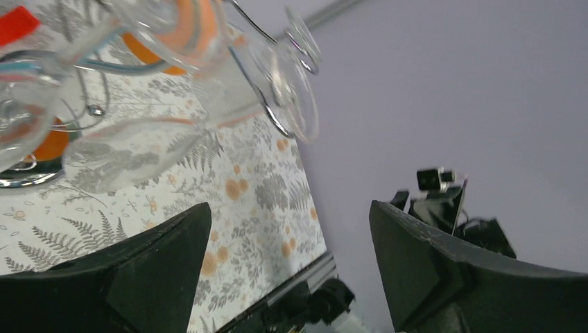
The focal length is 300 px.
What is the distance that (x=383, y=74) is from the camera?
87.6cm

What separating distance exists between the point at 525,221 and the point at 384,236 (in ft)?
2.645

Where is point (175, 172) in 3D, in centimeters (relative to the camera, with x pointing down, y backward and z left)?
(0.5, -52.4, 21.1)

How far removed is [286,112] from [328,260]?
81.8cm

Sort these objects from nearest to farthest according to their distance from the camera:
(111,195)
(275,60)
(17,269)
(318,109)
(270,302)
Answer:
(275,60) < (17,269) < (111,195) < (270,302) < (318,109)

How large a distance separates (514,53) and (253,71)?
82.3cm

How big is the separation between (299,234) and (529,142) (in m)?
0.618

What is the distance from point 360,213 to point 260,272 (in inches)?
16.04

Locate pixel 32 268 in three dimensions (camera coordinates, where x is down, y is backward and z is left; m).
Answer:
(0.107, -0.320, 0.285)

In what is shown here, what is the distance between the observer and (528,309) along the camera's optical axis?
2.04 inches

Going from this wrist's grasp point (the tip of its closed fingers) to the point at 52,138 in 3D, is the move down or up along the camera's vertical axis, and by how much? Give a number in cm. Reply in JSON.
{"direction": "up", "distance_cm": 5.7}

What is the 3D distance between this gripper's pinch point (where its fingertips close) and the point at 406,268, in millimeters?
65

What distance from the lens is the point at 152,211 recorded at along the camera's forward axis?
0.463m

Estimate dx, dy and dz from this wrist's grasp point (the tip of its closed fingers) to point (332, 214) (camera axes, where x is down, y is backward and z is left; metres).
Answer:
(0.127, -0.818, -0.122)

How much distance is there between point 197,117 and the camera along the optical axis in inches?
24.12

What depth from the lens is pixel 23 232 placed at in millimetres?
323

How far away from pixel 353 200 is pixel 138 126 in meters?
0.650

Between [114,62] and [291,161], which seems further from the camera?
[291,161]

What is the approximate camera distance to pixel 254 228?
26.22 inches

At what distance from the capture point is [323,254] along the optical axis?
3.029 ft

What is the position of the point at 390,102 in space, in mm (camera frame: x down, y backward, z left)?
(-197, -870, -279)

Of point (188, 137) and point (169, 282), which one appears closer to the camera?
point (169, 282)

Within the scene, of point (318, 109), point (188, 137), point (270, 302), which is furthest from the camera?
point (318, 109)

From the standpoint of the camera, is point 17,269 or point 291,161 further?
point 291,161

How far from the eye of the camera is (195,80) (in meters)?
0.636

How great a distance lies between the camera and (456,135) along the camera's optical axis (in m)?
0.791

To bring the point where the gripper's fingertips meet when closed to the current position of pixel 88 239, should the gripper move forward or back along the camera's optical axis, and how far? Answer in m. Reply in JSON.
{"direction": "forward", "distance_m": 0.225}
